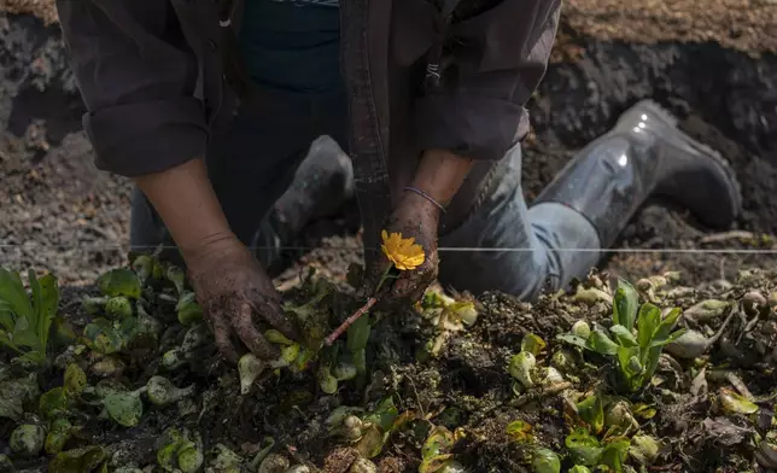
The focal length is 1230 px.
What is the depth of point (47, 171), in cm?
210.7
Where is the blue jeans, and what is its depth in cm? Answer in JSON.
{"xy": [471, 245], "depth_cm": 176.3}
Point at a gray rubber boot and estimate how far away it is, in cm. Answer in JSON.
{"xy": [646, 175], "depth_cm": 207.7}
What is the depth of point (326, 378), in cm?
137.3
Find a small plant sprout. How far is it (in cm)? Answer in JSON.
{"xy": [632, 337], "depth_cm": 139.5}
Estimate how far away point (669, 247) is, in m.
2.11
